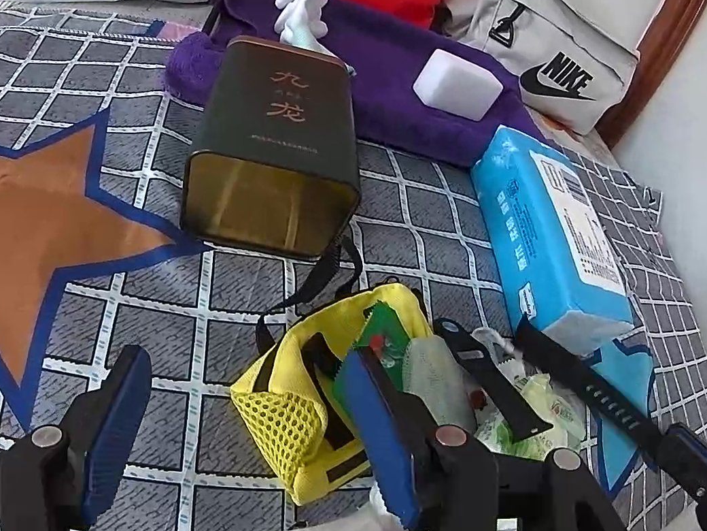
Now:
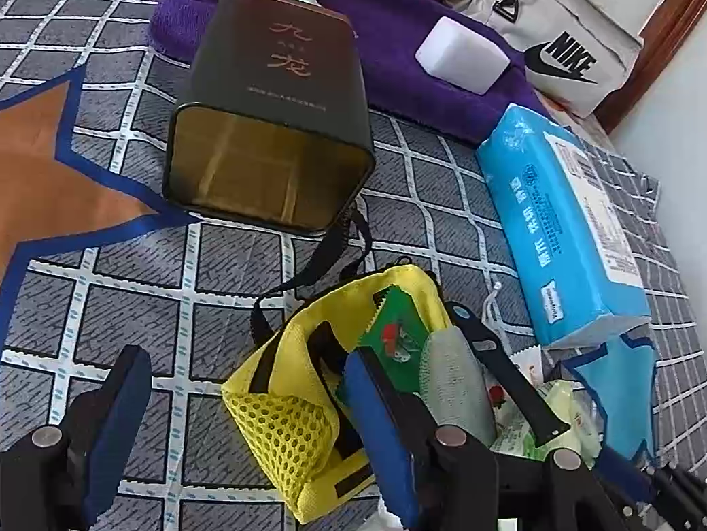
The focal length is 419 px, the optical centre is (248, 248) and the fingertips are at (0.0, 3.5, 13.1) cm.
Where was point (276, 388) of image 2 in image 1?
[275, 387]
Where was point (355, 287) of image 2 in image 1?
[347, 303]
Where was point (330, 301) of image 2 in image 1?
[324, 315]
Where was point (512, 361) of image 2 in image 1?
[497, 368]
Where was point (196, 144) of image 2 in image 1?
[208, 183]
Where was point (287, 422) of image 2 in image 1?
[284, 415]
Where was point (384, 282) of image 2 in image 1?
[373, 299]
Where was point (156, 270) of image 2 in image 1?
[175, 292]
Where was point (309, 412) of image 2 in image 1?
[302, 406]
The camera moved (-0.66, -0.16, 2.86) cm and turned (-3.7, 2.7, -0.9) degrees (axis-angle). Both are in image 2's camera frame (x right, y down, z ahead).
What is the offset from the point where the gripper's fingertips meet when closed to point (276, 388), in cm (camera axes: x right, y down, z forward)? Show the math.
In image 1: (275, 387)
Lens distortion: small
With the camera's turn undone = (275, 387) rotated by (3.7, -2.7, 0.9) degrees = (253, 358)
Disparity in y = 358 - 388 = -30 px
Pixels from centre = 358 - 248 = 110 px
Depth = (focal length * move down - pixels from centre * move ahead) / disparity = (419 * (-0.16) - 110 * 2.86) / (-30) = (-67.04 - 314.6) / (-30) = -381.64 / (-30) = 12.7 cm
Right of the camera ≈ 0.9 cm
Down from the camera ≈ 4.4 cm
From the fingertips = (right, down, depth) - fingertips = (0.9, 4.4, 12.7) - (0.0, 3.5, 13.1) = (0.9, 0.9, -0.4) cm
Between the fingers? yes
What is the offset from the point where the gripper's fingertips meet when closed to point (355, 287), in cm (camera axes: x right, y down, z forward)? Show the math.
In image 1: (347, 303)
Lens distortion: small
With the camera's turn undone = (347, 303) rotated by (3.7, -2.7, 0.9) degrees = (325, 277)
Disparity in x = 325 - 355 = -30 px
Pixels from centre = 325 - 248 = 77 px
Depth = (focal length * move right - pixels from centre * move ahead) / disparity = (419 * (-0.66) - 77 * 2.86) / (-30) = (-276.54 - 220.22) / (-30) = -496.76 / (-30) = 16.6 cm
Right of the camera ≈ 4.4 cm
Down from the camera ≈ 1.6 cm
From the fingertips = (right, down, depth) - fingertips = (4.4, 1.6, 16.6) - (0.0, 3.5, 13.1) = (4.4, -1.9, 3.5) cm
Between the fingers? no
